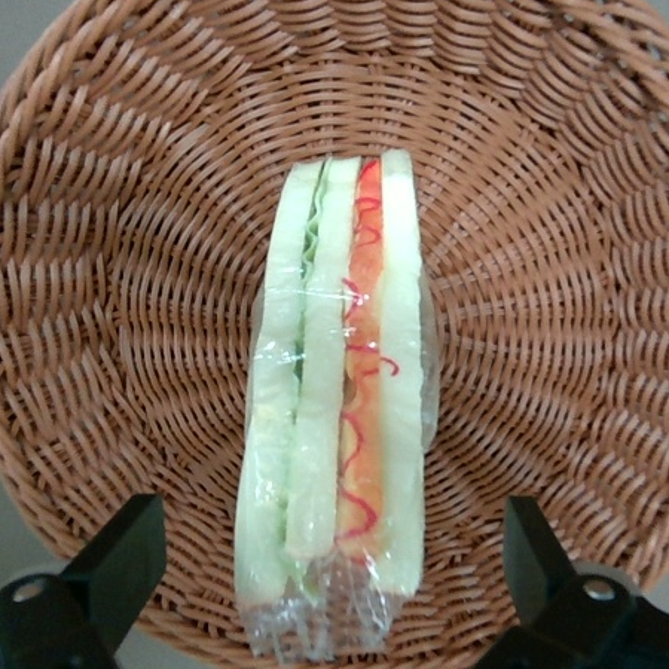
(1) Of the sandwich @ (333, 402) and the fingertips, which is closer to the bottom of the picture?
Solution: the fingertips
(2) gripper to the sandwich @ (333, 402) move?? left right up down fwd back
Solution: 1 millimeter left, then 30 millimeters up, then 2 millimeters forward
